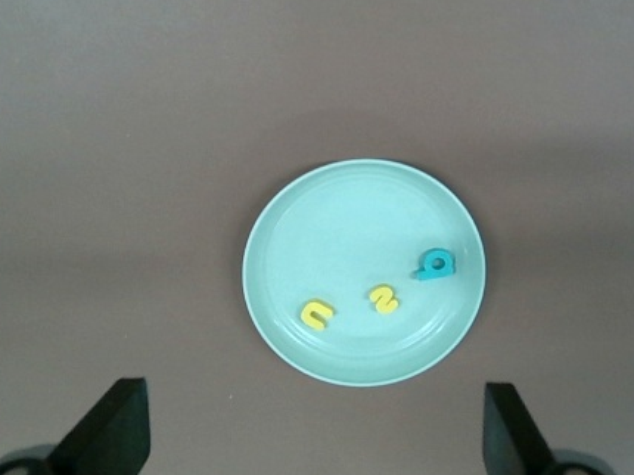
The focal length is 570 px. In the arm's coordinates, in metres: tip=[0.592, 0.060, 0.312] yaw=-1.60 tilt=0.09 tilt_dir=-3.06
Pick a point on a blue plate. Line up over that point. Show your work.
Blue plate: at (350, 229)
Where the gripper would land: (337, 183)
Error right in the picture ≈ 0.009 m
Error up in the picture ≈ -0.040 m
Picture right, in the arm's axes = (cos(yaw), sin(yaw)) = (cos(-1.60), sin(-1.60)) = (-0.029, -1.000)
Picture up, in the arm's axes = (-sin(yaw), cos(yaw)) = (1.000, -0.029)
Move = error right × picture right + error up × picture up = 0.009 × (-0.029, -1.000) + (-0.040) × (1.000, -0.029) = (-0.040, -0.008) m
New position = tip + move = (0.592, 0.060) + (-0.040, -0.008) = (0.552, 0.052) m
Length of the move = √((-0.040)² + (-0.008)²) = 0.041 m
Lined up before the move (within 0.02 m)? 0.041 ≥ 0.02, so no
